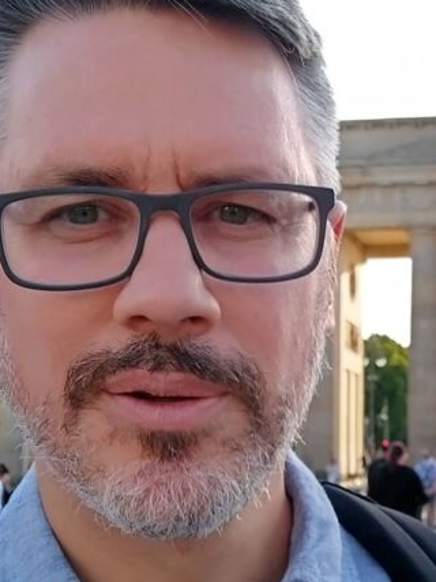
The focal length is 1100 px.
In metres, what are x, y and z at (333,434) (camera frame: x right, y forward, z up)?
(4.14, 39.41, -5.14)

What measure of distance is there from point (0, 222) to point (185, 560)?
494 mm

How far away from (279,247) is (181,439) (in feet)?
0.94

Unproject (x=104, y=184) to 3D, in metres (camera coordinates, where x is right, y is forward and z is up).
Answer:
(-0.14, 1.42, 0.13)

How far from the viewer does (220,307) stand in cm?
138

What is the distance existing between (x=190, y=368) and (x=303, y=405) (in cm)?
21

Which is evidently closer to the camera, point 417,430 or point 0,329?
point 0,329

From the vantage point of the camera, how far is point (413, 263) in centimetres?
3977

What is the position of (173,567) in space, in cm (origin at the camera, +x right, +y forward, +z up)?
(-6, 141, -35)

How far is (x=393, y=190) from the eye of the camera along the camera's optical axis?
40.0m

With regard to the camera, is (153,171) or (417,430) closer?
(153,171)

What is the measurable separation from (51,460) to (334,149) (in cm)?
64

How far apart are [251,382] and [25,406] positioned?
29cm

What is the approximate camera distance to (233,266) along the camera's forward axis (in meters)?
1.42

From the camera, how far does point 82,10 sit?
1504mm

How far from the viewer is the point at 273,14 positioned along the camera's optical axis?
1.51 meters

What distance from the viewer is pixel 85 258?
55.4 inches

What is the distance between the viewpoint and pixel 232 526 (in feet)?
4.71

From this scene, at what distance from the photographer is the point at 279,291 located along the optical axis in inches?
56.6

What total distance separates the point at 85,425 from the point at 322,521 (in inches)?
14.9
